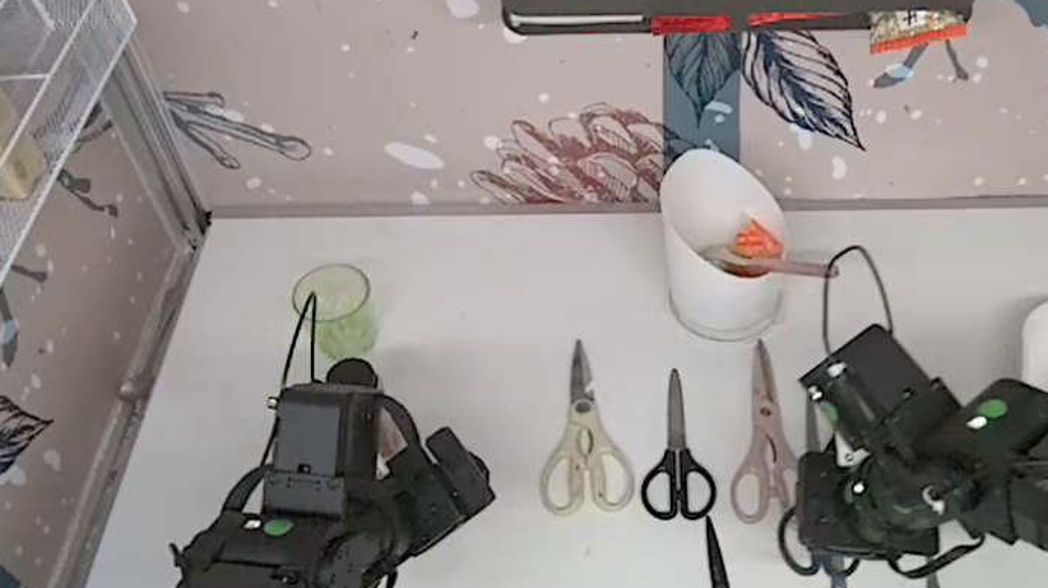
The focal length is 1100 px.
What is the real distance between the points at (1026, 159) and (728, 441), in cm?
50.0
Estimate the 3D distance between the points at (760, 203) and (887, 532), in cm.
42.6
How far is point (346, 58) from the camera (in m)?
1.139
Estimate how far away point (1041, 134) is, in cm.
123.5
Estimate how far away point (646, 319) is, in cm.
113.6
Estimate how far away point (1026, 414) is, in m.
0.614
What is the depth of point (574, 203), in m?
1.267
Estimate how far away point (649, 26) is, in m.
0.924
